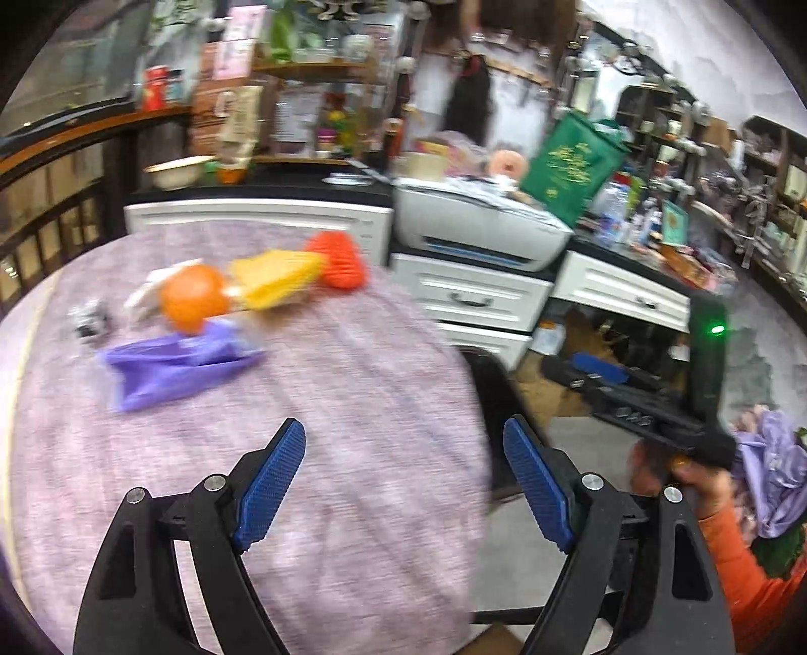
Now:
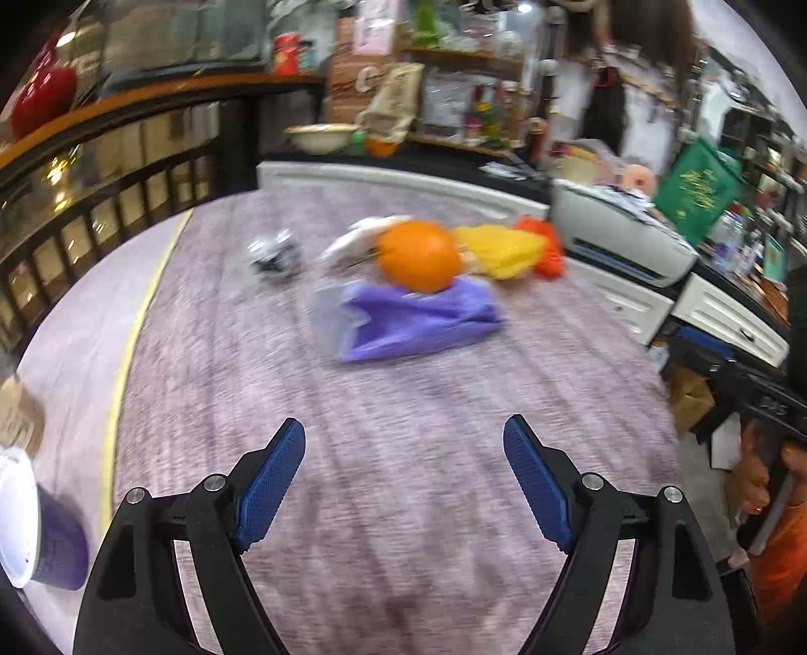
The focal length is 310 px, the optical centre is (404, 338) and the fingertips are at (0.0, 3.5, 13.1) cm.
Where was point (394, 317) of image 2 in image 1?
[145, 370]
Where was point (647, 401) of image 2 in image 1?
[439, 419]
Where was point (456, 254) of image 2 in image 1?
[220, 294]
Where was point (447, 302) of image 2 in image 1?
[188, 348]
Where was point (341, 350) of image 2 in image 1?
[110, 403]
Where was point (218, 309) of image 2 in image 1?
[61, 372]
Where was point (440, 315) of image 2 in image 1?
[176, 364]
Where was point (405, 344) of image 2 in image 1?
[155, 394]
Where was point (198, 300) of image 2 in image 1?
[49, 365]
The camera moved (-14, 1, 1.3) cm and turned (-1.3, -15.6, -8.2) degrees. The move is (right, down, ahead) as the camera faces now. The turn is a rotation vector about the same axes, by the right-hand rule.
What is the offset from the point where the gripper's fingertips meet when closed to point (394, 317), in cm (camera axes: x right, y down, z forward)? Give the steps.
Match in image 1: (145, 370)
Lens distortion: too large to triangulate
Depth ≈ 20.2 cm
Right of the camera = (x - centre x) × depth / focal length = (394 - 404) × 20.2 / 310 = -0.7 cm
Down from the camera = (y - centre y) × depth / focal length = (317 - 338) × 20.2 / 310 = -1.4 cm
From the fingertips = (right, down, depth) - fingertips = (-0.7, -1.4, 20.2) - (0.0, 3.5, 13.1) = (-0.7, -4.9, 7.1) cm
Is that point where the fingertips would close? no
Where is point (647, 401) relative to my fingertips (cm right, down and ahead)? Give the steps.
Match in image 1: (439, 419)
Lens distortion: too large to triangulate
Depth ≈ 21.5 cm
Right of the camera ≈ 22.3 cm
Down from the camera ≈ 5.8 cm
From the fingertips = (right, down, depth) - fingertips = (22.3, 5.8, 21.5) - (0.0, 3.5, 13.1) = (22.3, 2.3, 8.4) cm
Is that point where the fingertips would close? no
